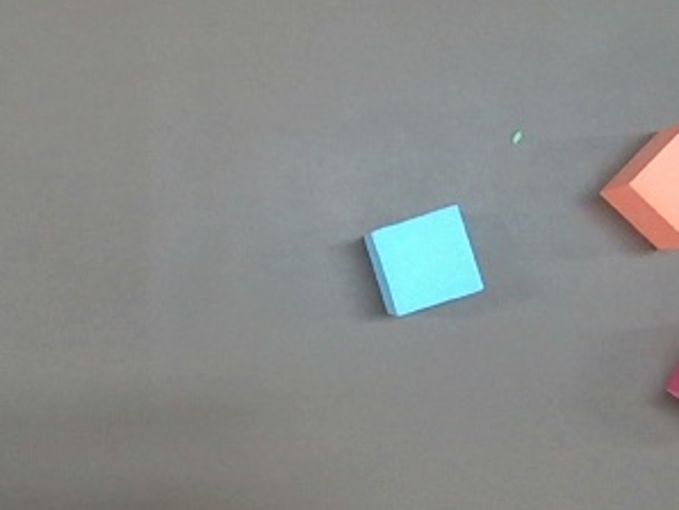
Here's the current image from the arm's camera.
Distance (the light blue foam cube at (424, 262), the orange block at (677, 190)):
169 mm
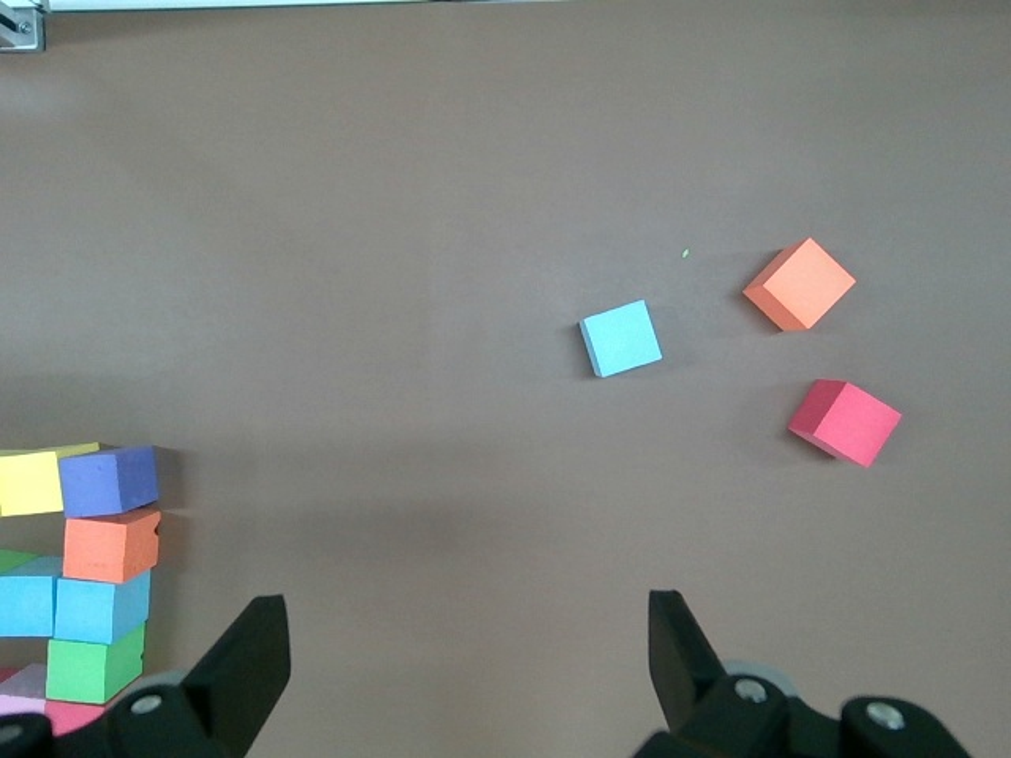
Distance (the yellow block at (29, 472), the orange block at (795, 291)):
762 mm
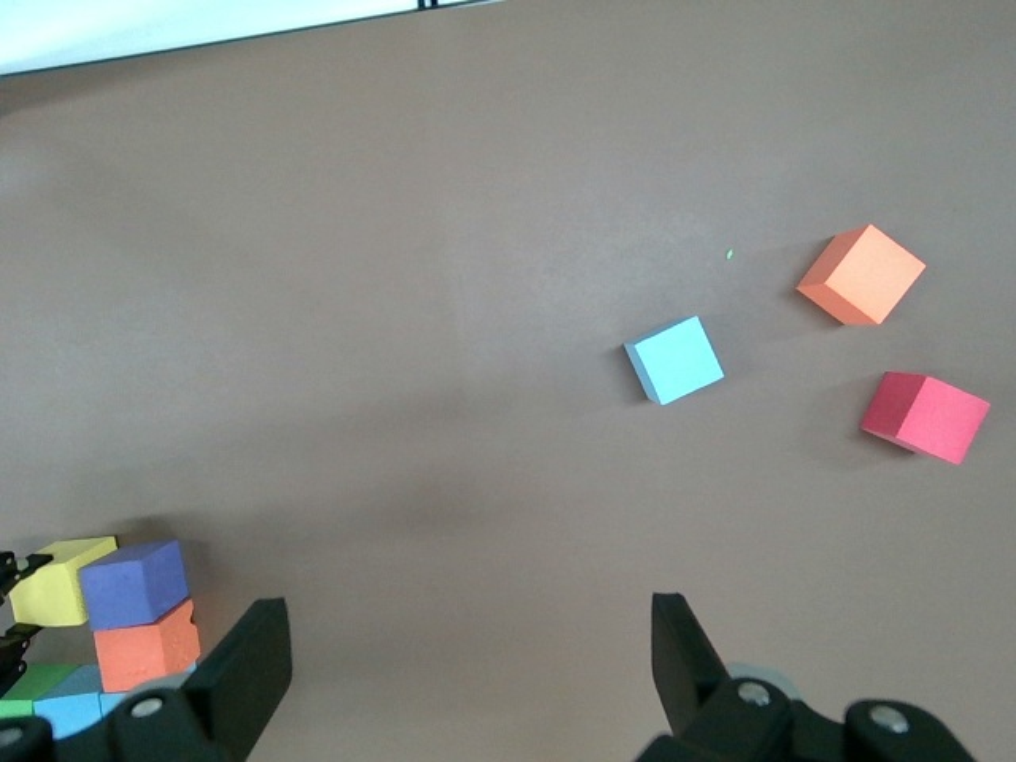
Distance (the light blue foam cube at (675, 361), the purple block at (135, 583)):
518 mm
